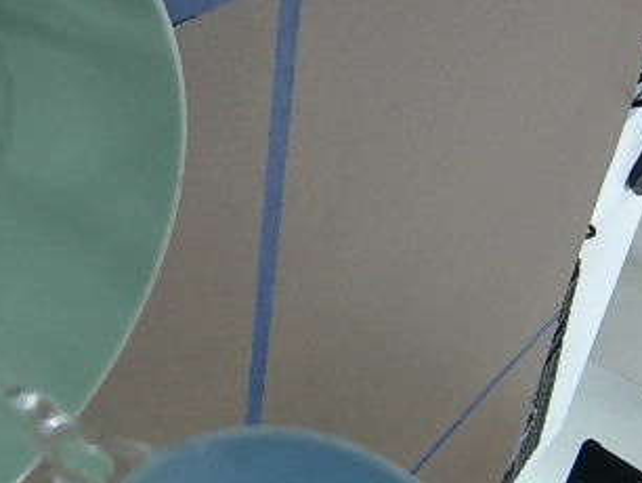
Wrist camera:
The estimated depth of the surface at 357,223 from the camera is 0.381 meters.
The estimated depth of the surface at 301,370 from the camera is 0.399 meters.
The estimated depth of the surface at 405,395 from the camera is 0.531 meters.
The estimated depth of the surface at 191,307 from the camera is 0.301 meters.
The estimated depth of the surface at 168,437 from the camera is 0.327 meters.
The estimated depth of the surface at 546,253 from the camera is 0.648 meters.
